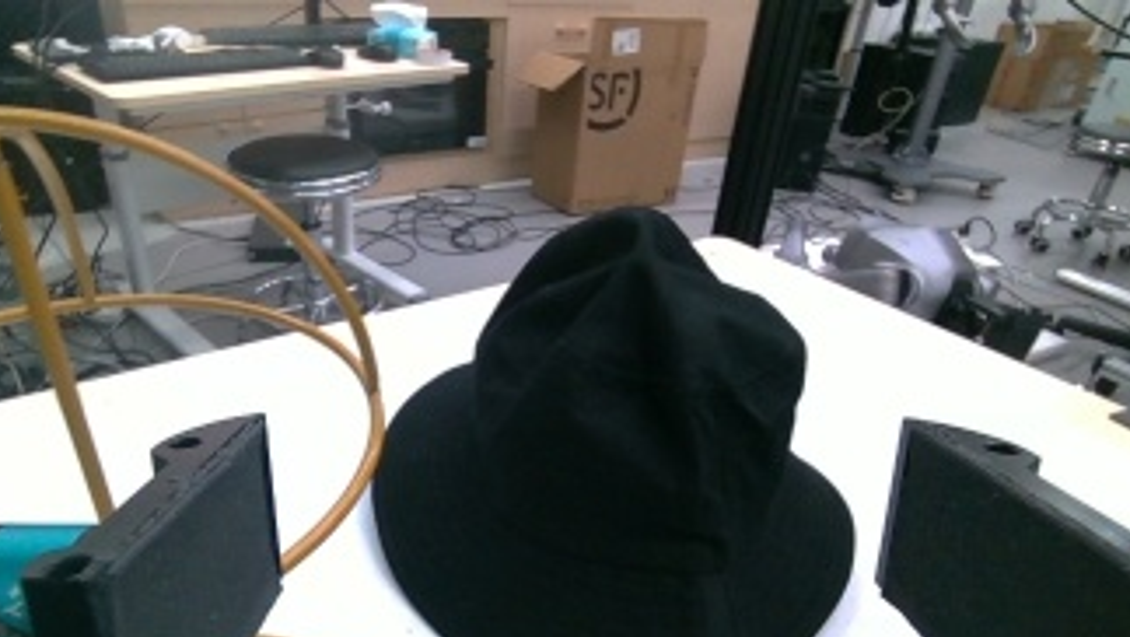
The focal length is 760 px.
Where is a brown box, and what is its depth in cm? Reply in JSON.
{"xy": [620, 106], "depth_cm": 262.4}
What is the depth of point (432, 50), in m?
1.76
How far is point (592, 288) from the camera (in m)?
0.35
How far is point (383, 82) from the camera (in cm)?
158.6
